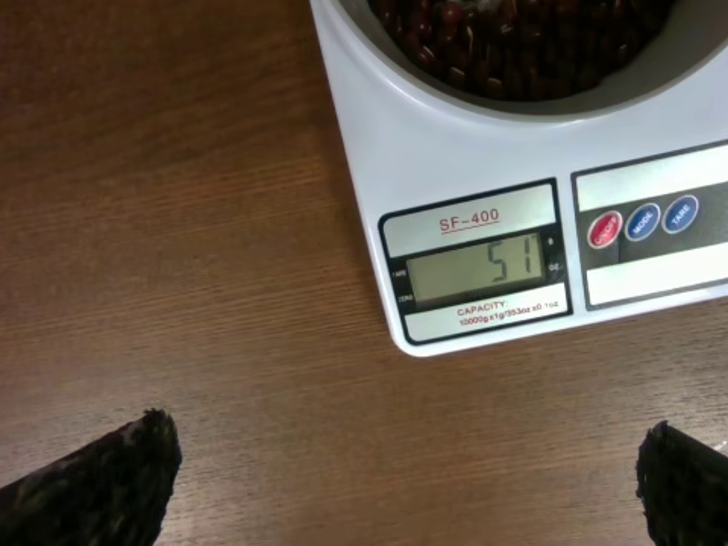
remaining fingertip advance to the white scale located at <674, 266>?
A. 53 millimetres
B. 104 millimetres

B.

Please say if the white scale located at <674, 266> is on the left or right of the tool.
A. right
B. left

A.

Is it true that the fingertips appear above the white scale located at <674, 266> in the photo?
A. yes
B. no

B.

